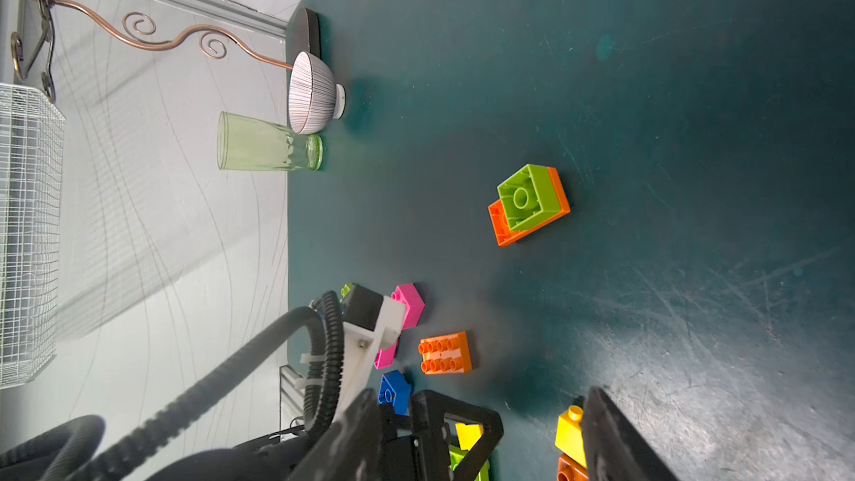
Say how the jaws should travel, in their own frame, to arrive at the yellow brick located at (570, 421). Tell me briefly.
Roughly 6.1 cm right, 12.0 cm down and 7.8 cm forward.
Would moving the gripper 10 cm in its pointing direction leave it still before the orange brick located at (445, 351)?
yes
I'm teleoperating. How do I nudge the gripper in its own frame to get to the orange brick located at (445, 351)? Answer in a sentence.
The hand-frame displacement from the fingertips to the orange brick located at (445, 351) is 2.8 cm left, 16.2 cm down and 17.0 cm forward.
